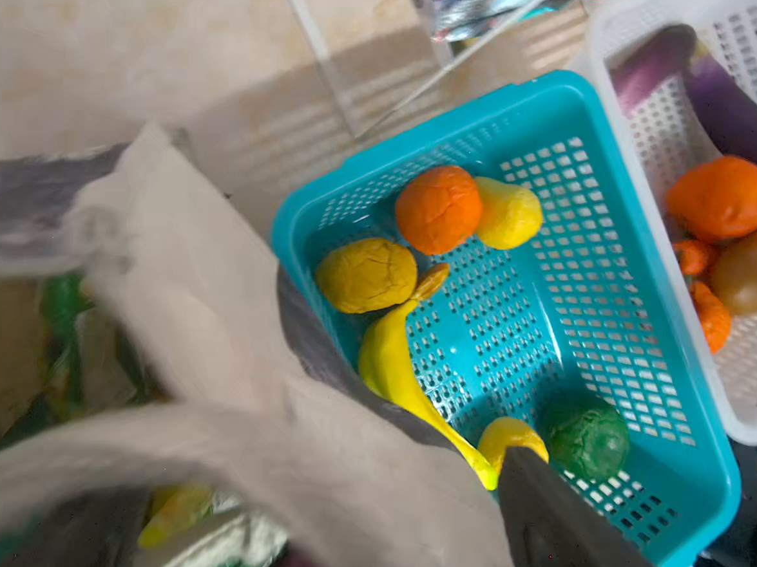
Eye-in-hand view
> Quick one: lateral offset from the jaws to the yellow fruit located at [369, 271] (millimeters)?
43 mm right
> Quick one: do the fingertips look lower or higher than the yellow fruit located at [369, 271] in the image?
lower
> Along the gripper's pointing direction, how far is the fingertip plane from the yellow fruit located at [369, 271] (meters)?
0.221 m
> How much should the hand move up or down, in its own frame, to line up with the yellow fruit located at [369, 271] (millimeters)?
87 mm down
